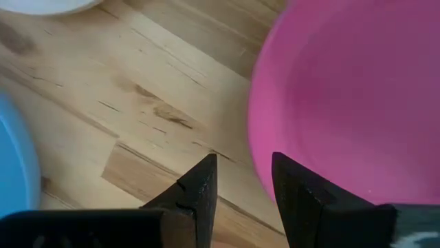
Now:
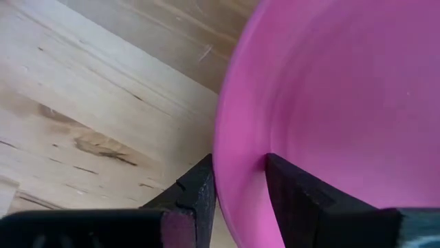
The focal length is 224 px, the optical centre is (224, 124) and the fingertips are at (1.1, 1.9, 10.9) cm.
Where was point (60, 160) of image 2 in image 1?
[145, 122]
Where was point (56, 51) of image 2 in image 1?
[149, 52]
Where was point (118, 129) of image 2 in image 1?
[182, 102]
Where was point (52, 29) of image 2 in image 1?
[148, 38]
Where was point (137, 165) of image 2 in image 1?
[192, 128]
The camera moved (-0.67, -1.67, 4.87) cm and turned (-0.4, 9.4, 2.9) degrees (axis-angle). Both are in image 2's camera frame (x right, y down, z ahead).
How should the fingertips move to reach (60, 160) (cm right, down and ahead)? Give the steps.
Same point in image 1: (145, 122)
Lens distortion: small
Without the rotation = (145, 122) rotated by (0.4, -9.4, -2.9) degrees = (101, 126)
Parallax in x = 101 - 60 = 41 px
Pixels from centre = 101 - 224 = -123 px
Depth = (focal length * move right - pixels from centre * move ahead) / parallax = (224 * (-0.67) - (-123) * 4.87) / 41 = (-150.08 - (-599.01)) / 41 = 448.93 / 41 = 10.9 cm
Right of the camera = (x - centre x) * depth / focal length = (60 - 224) * 10.9 / 224 = -8.0 cm
Down from the camera = (y - centre y) * depth / focal length = (160 - 124) * 10.9 / 224 = 1.8 cm
Offset = (right, down, depth) - fingertips = (-8.0, 1.8, 10.9) - (1.1, 1.9, 10.9) = (-9.1, -0.1, 0.0) cm
Is that point where the fingertips would close? no
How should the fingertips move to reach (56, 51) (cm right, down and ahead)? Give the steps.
Same point in image 1: (149, 52)
Lens distortion: small
Without the rotation = (149, 52) rotated by (0.4, -9.4, -2.9) degrees = (101, 50)
Parallax in x = 101 - 56 = 45 px
Pixels from centre = 101 - 224 = -123 px
Depth = (focal length * move right - pixels from centre * move ahead) / parallax = (224 * (-0.67) - (-123) * 4.87) / 45 = (-150.08 - (-599.01)) / 45 = 448.93 / 45 = 10.0 cm
Right of the camera = (x - centre x) * depth / focal length = (56 - 224) * 10.0 / 224 = -7.5 cm
Down from the camera = (y - centre y) * depth / focal length = (51 - 124) * 10.0 / 224 = -3.3 cm
Offset = (right, down, depth) - fingertips = (-7.5, -3.3, 10.0) - (1.1, 1.9, 10.9) = (-8.6, -5.2, -0.9) cm
Is that point where the fingertips would close? no
